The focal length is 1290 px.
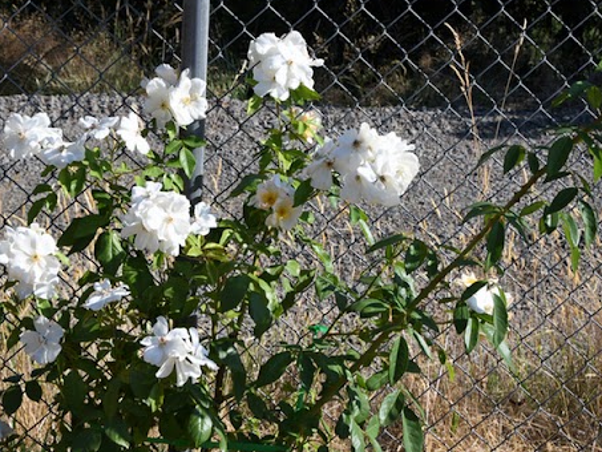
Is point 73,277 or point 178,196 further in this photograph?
point 73,277

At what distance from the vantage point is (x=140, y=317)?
2309mm

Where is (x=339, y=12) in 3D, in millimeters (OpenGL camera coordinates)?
(219, 1216, -7324)

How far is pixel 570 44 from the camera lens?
763 centimetres

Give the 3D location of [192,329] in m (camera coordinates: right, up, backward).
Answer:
(-0.20, -0.19, -2.33)

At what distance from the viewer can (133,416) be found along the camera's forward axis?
2298 millimetres

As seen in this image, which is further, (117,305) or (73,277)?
(73,277)

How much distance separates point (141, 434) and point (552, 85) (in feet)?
18.5

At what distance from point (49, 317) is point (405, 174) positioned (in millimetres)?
709

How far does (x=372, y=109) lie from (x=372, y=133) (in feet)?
13.1

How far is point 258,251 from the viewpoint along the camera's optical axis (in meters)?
2.22

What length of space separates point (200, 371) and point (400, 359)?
35 cm

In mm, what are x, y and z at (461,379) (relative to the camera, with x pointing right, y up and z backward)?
(430, -411, -3493)

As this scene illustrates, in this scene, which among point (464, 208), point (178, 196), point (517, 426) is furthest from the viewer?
point (464, 208)

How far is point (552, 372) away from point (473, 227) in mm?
1027

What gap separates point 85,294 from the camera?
88.6 inches

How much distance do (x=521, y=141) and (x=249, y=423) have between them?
12.3 feet

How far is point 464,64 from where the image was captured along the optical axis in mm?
3536

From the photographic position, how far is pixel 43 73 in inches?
259

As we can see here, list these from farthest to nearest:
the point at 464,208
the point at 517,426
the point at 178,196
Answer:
the point at 464,208, the point at 517,426, the point at 178,196

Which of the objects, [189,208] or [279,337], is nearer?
[189,208]

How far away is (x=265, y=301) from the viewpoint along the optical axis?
7.12 ft

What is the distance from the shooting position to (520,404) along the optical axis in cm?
350
